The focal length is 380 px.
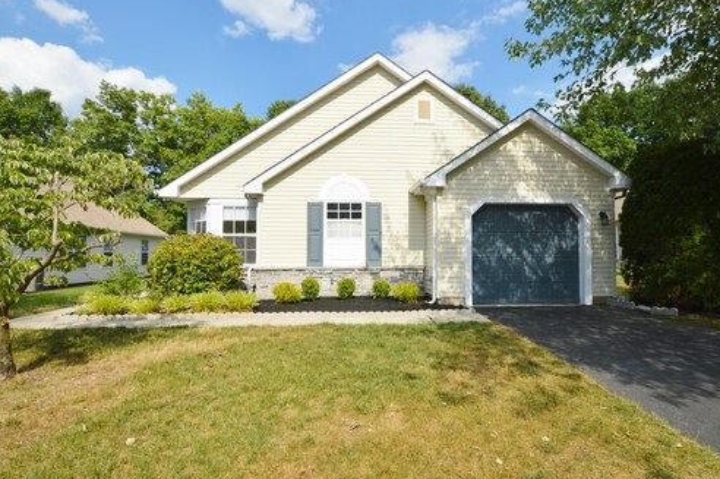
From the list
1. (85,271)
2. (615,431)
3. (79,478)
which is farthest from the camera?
(85,271)

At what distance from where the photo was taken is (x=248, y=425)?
387 cm

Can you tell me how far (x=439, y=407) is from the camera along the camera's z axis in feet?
13.8

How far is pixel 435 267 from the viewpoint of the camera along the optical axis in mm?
10687

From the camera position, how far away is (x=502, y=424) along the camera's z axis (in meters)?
3.83

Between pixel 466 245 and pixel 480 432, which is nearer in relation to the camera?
pixel 480 432

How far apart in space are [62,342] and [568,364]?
29.4 feet

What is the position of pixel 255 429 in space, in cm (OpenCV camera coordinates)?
(-104, 190, 377)

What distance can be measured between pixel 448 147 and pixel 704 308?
8153 mm

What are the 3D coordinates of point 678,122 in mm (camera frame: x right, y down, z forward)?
(8165, -2989, 9752)

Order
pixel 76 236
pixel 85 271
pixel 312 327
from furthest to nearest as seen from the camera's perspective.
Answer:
pixel 85 271, pixel 312 327, pixel 76 236

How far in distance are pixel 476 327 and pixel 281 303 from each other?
585cm

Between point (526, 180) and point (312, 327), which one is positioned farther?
point (526, 180)

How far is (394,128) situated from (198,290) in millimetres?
7935

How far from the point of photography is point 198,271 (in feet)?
35.6

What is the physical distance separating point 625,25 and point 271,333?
10.4 m

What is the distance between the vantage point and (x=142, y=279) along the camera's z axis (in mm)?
11416

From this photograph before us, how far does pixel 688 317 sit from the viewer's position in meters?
8.91

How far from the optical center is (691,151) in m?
9.41

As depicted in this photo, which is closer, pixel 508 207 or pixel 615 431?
pixel 615 431

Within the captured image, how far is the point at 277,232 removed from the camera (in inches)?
476

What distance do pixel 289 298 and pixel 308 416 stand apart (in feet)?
24.4

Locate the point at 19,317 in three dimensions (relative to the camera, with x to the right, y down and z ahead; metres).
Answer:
(-8.70, 2.00, 9.78)
